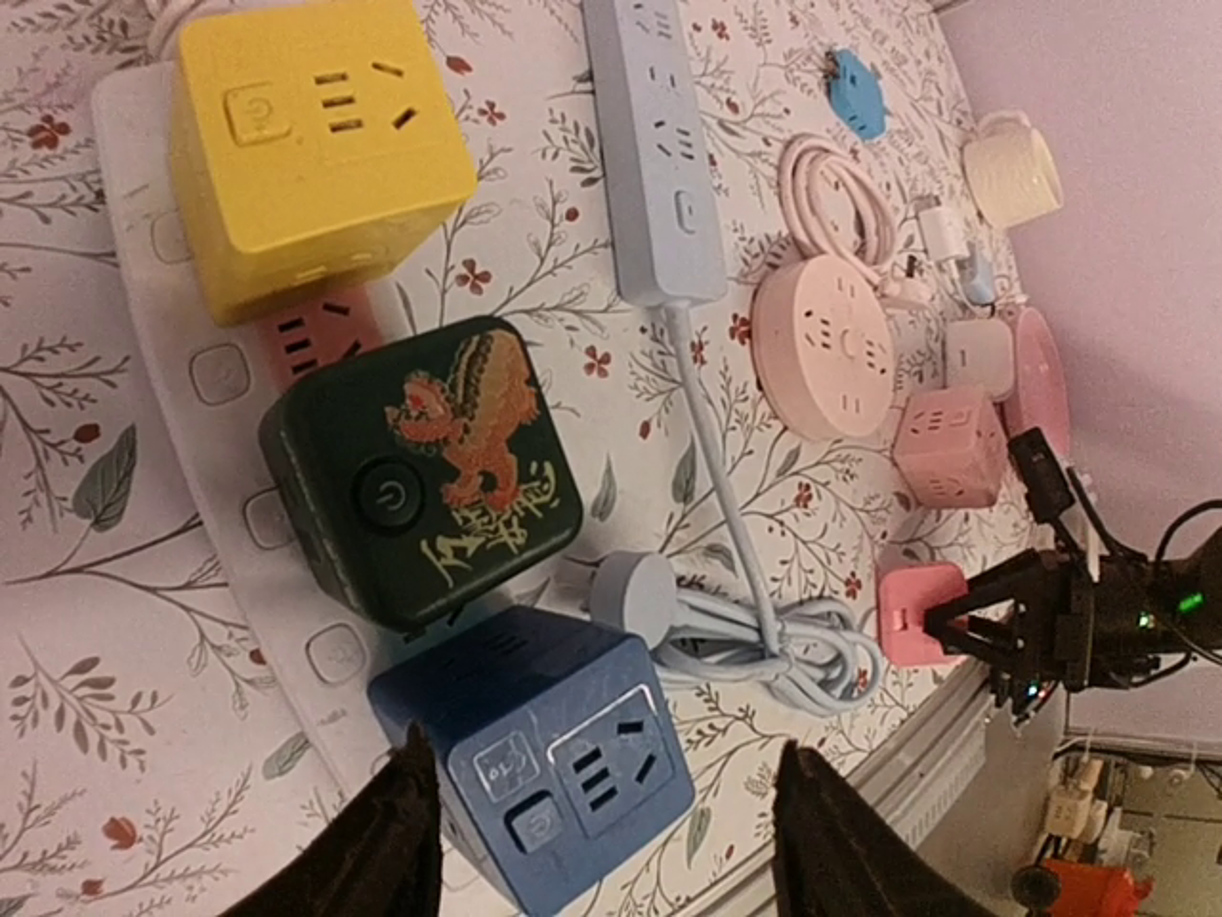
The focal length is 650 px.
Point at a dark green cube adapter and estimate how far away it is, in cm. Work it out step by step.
Position in the image: (417, 463)
Edge pixels: (376, 352), (469, 599)
Size in pixels = sqrt((469 - 376)^2 + (599 - 352)^2) = 264 px
Real size ≈ 5.4 cm
Distance from the camera = focal length * real size / size in pixels = 650 * 5.4 / 264 = 13.3 cm
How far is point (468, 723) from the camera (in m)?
0.132
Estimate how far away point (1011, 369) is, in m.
0.429
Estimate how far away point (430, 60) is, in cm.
13.2
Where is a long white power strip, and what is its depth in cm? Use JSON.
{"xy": [210, 373], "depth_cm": 15.2}
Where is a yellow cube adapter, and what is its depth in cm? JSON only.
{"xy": [319, 157], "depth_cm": 11.6}
